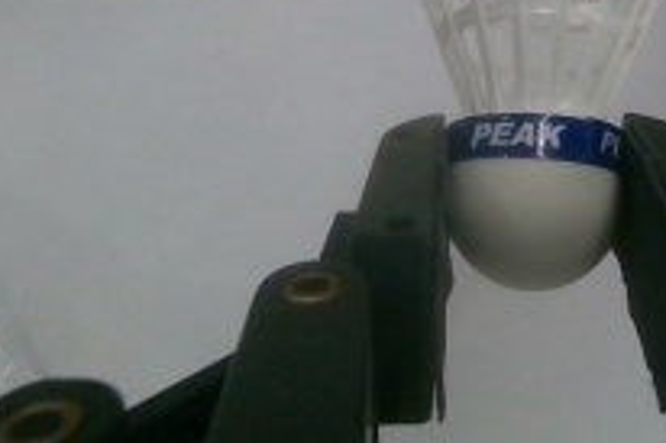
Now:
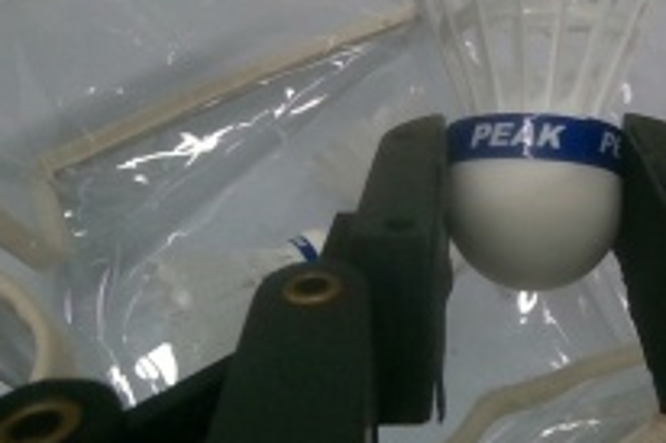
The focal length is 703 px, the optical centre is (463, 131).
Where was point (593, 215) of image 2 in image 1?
moved
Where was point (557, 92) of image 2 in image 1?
moved
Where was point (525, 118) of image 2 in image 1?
moved
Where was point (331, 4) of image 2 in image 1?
out of view
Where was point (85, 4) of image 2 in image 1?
out of view
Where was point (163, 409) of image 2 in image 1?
on the gripper
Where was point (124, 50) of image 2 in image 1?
out of view
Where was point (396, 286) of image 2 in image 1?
on the gripper
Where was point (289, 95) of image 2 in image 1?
out of view
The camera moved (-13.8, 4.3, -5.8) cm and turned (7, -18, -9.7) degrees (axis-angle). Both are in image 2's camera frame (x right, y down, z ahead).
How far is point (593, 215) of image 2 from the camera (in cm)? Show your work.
In image 1: it moved, so can't triangulate
Depth by eye: about 9.4 cm
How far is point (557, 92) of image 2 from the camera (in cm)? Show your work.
In image 1: it moved, so can't triangulate
Depth by eye: about 9.6 cm
